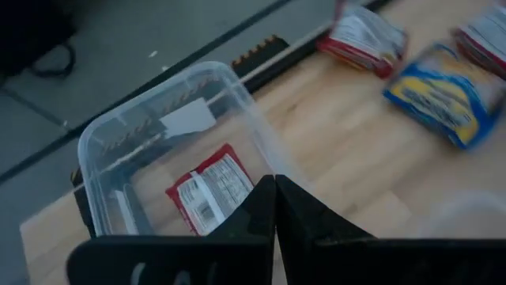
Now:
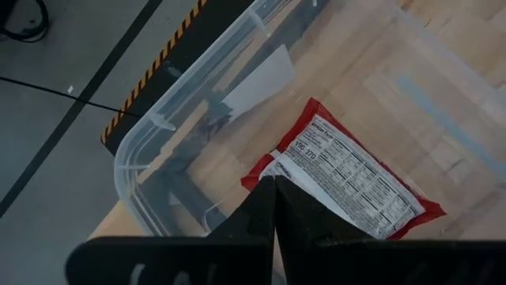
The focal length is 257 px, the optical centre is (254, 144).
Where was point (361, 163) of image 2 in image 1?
[244, 186]
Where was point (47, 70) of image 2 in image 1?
[50, 104]
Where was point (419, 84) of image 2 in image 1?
[295, 149]
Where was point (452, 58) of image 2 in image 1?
[316, 138]
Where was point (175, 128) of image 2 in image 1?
[126, 124]
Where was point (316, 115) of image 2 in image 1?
[226, 154]
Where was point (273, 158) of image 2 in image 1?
[191, 176]
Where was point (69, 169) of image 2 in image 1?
[26, 196]
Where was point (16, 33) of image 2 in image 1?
[40, 72]
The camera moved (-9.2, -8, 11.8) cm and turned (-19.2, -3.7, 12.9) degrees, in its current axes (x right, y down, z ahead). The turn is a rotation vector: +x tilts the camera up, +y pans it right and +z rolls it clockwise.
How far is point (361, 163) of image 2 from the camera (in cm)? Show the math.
Same point in image 1: (244, 186)
Lens distortion: small
Corrected for the turn = (244, 186) rotated by (19.2, 3.7, -12.9) degrees = (261, 99)
Disparity in x = 261 - 361 = -100 px
Pixels from centre = 261 - 254 = 7 px
Depth = (focal length * move right - pixels from centre * move ahead) / disparity = (257 * (-9.2) - 7 * 11.8) / (-100) = (-2364.4 - 82.6) / (-100) = -2447 / (-100) = 24.5 cm
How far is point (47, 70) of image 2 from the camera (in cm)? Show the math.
Same point in image 1: (50, 104)
Lens distortion: small
Corrected for the turn = (50, 104) rotated by (19.2, 3.7, -12.9) degrees = (47, 62)
Disparity in y = 62 - 70 = -8 px, too small to triangulate
Depth ~ 147.0 cm
